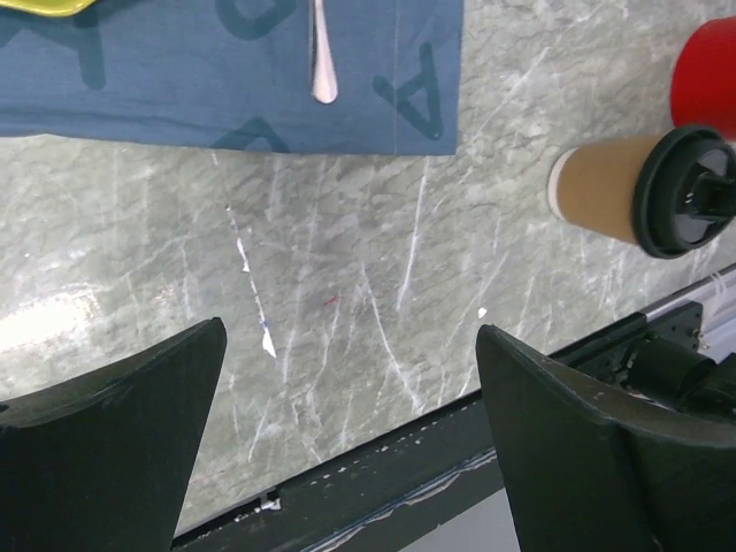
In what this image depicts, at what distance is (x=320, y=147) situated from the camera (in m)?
0.281

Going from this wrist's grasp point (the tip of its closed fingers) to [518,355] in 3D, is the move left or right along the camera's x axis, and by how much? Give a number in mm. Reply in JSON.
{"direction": "right", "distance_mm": 44}

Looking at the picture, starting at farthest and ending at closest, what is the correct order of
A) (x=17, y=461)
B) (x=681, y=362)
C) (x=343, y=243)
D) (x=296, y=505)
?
(x=681, y=362)
(x=296, y=505)
(x=343, y=243)
(x=17, y=461)

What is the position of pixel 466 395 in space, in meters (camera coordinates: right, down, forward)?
(0.089, 0.104, 0.403)

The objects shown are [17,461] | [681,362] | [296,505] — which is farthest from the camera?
[681,362]

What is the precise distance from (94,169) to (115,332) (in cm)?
9.4

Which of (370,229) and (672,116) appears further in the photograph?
(672,116)

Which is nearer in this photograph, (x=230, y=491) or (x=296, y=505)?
(x=230, y=491)

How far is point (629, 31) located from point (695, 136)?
0.138 metres

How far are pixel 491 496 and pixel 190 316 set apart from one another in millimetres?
346

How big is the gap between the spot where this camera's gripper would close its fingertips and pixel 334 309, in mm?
171

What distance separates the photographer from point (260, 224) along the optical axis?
0.924 ft

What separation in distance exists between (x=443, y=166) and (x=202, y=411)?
24.9cm

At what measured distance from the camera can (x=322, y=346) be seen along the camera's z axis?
1.063 feet

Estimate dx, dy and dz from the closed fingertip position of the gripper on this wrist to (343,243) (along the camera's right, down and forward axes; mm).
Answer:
(-10, -42, 159)

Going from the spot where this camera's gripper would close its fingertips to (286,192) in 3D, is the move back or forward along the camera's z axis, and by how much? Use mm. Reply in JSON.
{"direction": "forward", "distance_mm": 134}

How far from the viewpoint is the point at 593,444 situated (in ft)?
0.236

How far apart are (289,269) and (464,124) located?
162mm

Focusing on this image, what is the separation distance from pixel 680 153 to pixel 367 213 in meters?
0.199

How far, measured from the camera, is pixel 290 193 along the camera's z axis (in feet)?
0.931

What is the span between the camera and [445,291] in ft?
1.168

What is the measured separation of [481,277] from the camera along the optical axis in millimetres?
367

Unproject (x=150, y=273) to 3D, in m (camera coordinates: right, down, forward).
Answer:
(-0.127, -0.003, 0.263)

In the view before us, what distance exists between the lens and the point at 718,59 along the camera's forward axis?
0.369 meters

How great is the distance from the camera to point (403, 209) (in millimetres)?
320

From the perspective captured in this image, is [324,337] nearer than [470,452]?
Yes

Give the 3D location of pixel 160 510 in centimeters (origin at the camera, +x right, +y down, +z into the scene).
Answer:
(-4.9, 5.5, 10.5)
